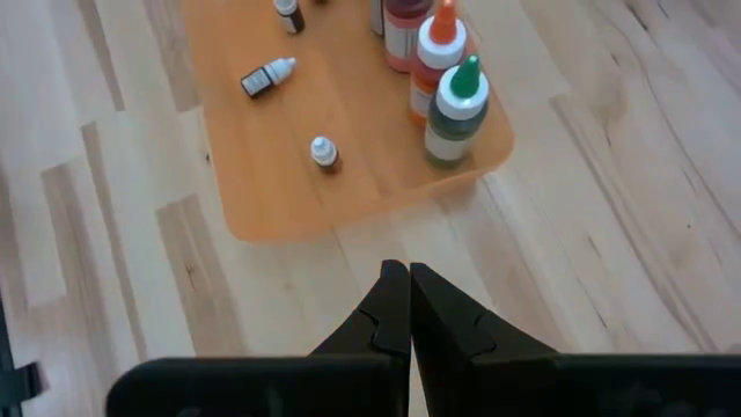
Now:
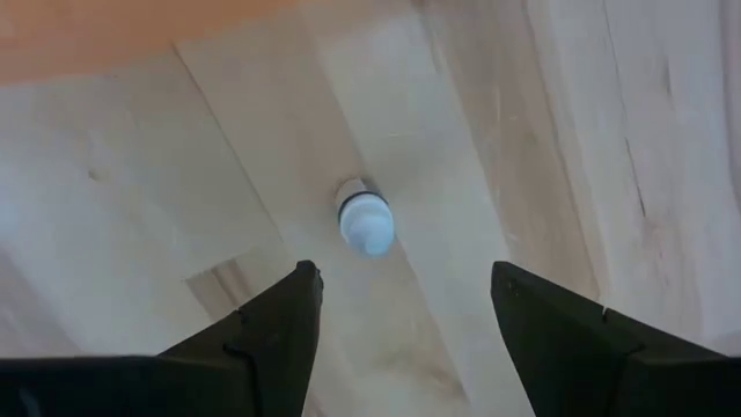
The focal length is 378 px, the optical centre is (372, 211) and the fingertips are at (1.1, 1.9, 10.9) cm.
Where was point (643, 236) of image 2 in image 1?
[608, 344]
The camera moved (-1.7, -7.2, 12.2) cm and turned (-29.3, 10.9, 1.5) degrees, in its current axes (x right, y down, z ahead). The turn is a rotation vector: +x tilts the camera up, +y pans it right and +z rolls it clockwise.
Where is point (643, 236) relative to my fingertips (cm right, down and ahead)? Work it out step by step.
Match in image 1: (608, 344)
Lens distortion: small
With the camera's turn undone = (608, 344) rotated by (29.3, -10.9, -1.5) degrees = (511, 137)
Shift in x = 511 - 643 = -132 px
Pixels from centre = 511 - 372 = 139 px
Depth = (focal length · move right - pixels from centre · move ahead) / shift = (378 · (-1.7) - 139 · 12.2) / (-132) = (-642.6 - 1695.8) / (-132) = -2338.4 / (-132) = 17.7 cm
Right of the camera = (x - centre x) · depth / focal length = (643 - 372) · 17.7 / 378 = 12.7 cm
Down from the camera = (y - centre y) · depth / focal length = (236 - 211) · 17.7 / 378 = 1.2 cm
Offset = (right, down, depth) - fingertips = (12.7, 1.2, 17.7) - (1.1, 1.9, 10.9) = (11.6, -0.7, 6.8) cm
If I closed now, would that point be between the fingertips? no
